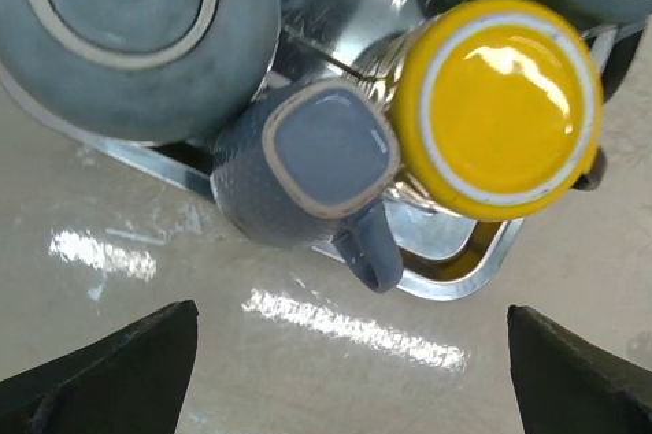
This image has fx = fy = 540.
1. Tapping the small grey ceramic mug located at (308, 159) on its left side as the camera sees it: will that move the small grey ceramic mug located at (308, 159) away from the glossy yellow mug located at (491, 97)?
No.
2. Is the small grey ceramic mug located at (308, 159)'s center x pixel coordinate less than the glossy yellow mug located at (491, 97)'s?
Yes.
